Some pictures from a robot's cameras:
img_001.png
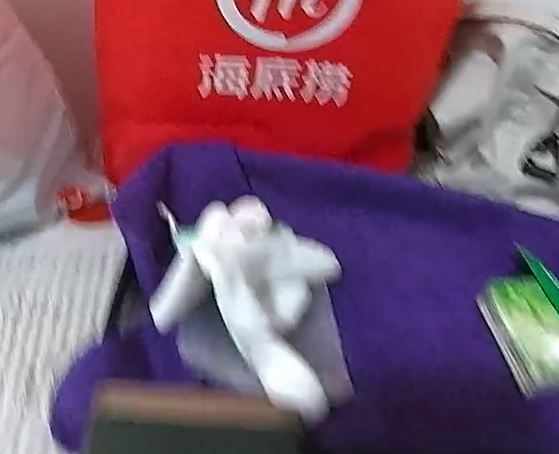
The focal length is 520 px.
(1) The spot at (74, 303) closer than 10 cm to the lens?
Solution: No
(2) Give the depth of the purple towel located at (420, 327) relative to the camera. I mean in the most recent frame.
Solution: Approx. 30.2 cm
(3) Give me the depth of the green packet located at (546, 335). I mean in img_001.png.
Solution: Approx. 28.2 cm
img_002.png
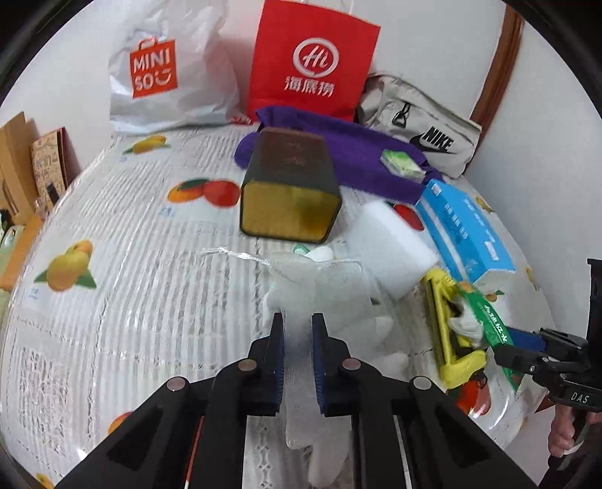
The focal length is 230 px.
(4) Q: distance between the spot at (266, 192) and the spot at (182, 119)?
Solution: Approx. 28.6 cm
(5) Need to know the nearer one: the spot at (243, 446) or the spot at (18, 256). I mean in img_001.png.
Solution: The spot at (243, 446)
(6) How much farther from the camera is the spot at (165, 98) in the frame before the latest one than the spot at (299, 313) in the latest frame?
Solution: 18.5 cm
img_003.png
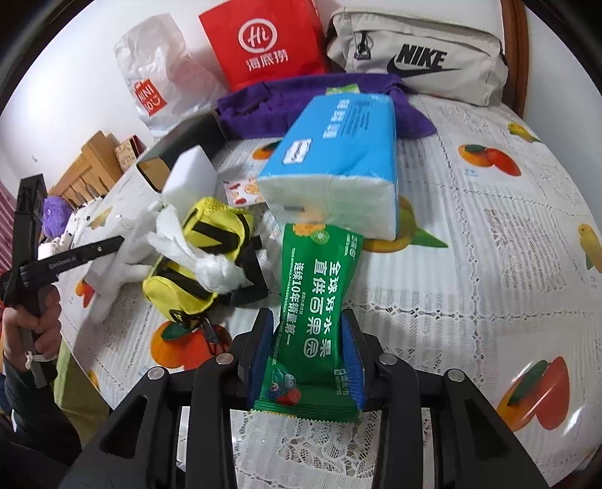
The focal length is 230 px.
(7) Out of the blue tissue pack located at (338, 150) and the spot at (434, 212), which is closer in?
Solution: The blue tissue pack located at (338, 150)
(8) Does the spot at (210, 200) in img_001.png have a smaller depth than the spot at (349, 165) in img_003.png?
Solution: No
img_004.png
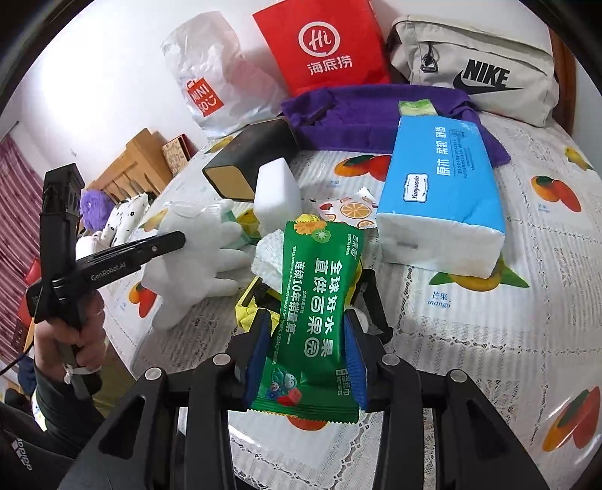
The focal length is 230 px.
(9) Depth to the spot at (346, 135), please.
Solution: Approx. 26.9 cm
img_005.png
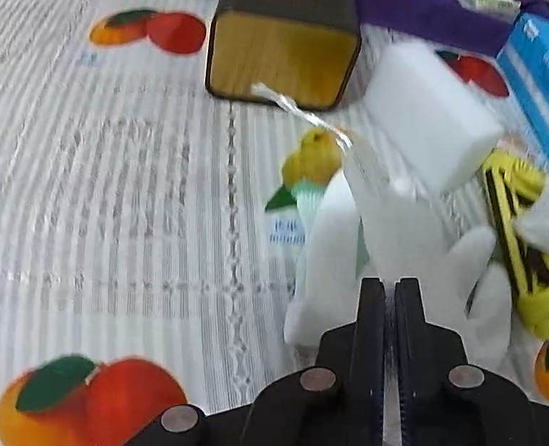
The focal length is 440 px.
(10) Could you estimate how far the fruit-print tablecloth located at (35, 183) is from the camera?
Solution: Approx. 20.1 cm
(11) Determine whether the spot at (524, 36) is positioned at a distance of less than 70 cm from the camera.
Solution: Yes
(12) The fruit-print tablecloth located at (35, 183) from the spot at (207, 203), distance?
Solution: Approx. 9.2 cm
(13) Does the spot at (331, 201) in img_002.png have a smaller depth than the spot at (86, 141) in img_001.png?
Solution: Yes
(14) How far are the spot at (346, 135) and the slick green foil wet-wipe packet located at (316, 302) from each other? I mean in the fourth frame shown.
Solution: Approx. 23.8 cm
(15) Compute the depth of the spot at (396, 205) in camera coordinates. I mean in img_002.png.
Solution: Approx. 30.0 cm
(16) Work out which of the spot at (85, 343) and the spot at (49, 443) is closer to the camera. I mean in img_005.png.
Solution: The spot at (49, 443)
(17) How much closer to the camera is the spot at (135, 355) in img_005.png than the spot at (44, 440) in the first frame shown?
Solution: 4.5 cm
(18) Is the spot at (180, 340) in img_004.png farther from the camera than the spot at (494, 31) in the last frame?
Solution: No
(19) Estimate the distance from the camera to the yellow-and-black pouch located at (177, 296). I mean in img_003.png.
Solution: Approx. 13.3 cm
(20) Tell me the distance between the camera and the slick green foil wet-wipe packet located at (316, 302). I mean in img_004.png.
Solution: Approx. 12.1 cm
